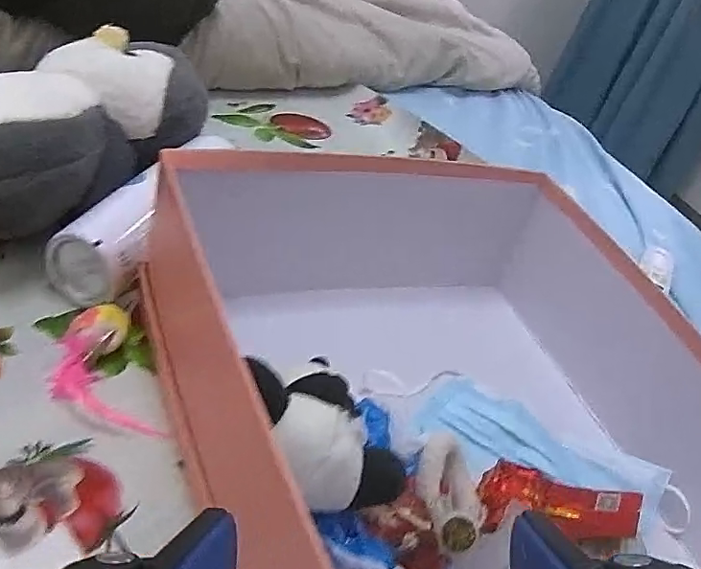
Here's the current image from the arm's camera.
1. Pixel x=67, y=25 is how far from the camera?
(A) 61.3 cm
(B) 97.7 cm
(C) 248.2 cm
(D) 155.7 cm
(A) 61.3 cm
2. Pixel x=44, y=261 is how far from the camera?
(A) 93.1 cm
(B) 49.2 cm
(B) 49.2 cm
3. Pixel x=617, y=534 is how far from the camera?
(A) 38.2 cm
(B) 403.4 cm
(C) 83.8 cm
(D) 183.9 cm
(A) 38.2 cm
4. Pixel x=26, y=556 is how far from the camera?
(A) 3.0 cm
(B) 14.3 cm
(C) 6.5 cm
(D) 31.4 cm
(D) 31.4 cm
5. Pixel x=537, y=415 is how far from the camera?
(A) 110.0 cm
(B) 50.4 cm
(B) 50.4 cm
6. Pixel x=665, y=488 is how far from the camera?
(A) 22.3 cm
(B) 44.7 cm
(B) 44.7 cm
